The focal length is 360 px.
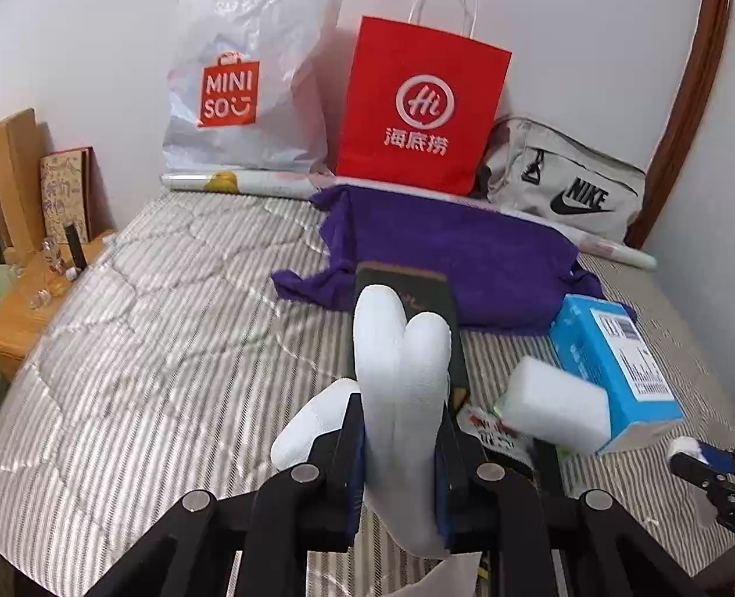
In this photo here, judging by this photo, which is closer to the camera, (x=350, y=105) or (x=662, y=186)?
(x=350, y=105)

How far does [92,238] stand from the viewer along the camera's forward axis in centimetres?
63.8

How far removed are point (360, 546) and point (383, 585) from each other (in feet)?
0.098

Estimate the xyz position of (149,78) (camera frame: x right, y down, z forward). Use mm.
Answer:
(-423, -421, 489)

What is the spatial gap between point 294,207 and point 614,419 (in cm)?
45.1

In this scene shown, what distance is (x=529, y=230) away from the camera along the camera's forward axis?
0.492 m

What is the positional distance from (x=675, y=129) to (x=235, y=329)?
949 mm

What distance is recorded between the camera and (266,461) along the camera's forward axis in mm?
215

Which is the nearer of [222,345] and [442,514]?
[442,514]

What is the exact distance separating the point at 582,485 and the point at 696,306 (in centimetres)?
61.9

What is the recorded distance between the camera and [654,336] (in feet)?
1.325

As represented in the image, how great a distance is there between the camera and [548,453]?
0.712 ft

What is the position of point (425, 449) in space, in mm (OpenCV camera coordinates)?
(17, 45, 99)

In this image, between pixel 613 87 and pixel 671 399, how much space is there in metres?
0.652

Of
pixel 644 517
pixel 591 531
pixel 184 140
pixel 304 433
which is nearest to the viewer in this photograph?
pixel 591 531

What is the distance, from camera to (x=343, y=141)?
516mm

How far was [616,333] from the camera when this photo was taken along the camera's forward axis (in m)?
0.288

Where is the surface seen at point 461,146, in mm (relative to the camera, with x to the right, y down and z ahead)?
(145, -242, 515)

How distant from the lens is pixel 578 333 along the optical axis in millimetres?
299

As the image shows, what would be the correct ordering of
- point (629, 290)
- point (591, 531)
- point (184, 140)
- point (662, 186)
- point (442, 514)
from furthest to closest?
point (662, 186) > point (629, 290) > point (184, 140) > point (442, 514) > point (591, 531)

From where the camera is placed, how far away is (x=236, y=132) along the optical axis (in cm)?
42.4

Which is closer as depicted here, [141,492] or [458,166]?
[141,492]

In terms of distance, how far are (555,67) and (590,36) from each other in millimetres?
117
